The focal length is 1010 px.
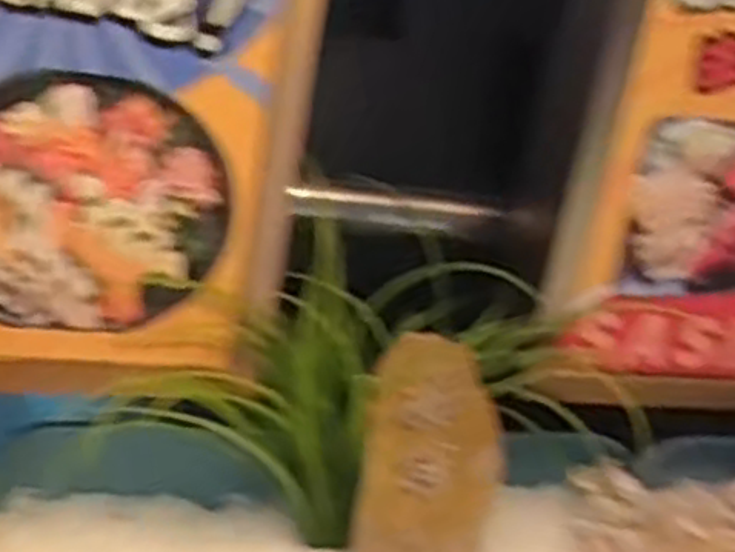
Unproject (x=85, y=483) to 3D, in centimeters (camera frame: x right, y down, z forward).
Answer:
(-19.8, 14.5, 69.4)

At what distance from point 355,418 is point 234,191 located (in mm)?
175

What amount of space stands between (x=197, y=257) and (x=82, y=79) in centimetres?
13.2

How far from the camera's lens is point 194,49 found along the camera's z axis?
59.6cm

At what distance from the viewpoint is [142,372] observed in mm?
644

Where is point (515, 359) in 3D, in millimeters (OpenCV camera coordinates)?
(100, 57, 717)

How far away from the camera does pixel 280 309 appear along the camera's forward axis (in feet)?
2.172

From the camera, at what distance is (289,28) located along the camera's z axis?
61.2 cm

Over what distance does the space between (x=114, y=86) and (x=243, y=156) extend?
0.295ft

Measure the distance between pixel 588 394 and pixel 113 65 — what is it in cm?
40.1

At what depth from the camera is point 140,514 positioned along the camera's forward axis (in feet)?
2.268

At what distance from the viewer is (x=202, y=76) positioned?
1.977 feet

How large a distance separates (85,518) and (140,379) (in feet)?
0.359

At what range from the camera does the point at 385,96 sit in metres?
1.824

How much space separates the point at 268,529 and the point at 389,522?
85 mm

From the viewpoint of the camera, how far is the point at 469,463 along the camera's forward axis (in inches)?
28.03

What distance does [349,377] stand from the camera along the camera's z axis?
68.0cm

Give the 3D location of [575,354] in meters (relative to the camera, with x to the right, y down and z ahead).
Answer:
(0.149, 0.057, 0.760)
